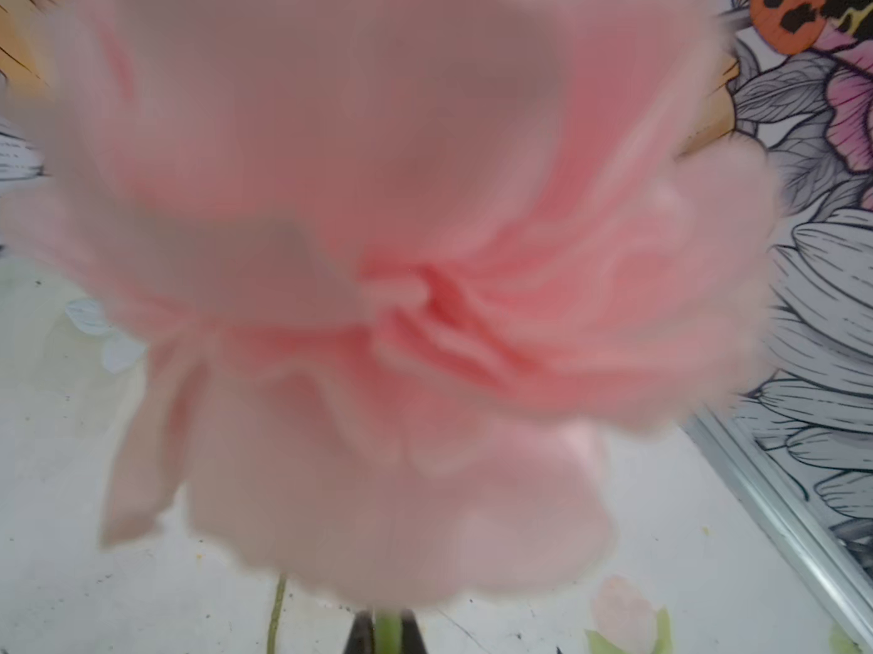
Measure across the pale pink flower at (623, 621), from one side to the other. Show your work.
Actual span ~ 3.7 cm
Edges: (610, 642), (642, 595)
Apparent span = sqrt((642 - 610)**2 + (642 - 595)**2) = 57 px
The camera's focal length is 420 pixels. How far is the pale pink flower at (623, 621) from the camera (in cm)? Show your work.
Distance from the camera = focal length * actual span / apparent span = 420 * 3.7 / 57 = 27.3 cm
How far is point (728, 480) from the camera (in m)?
0.321
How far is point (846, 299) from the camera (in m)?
0.269
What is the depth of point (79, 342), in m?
0.350
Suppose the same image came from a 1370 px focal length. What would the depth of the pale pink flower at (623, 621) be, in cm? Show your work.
Distance from the camera = focal length * actual span / apparent span = 1370 * 3.7 / 57 = 88.9 cm
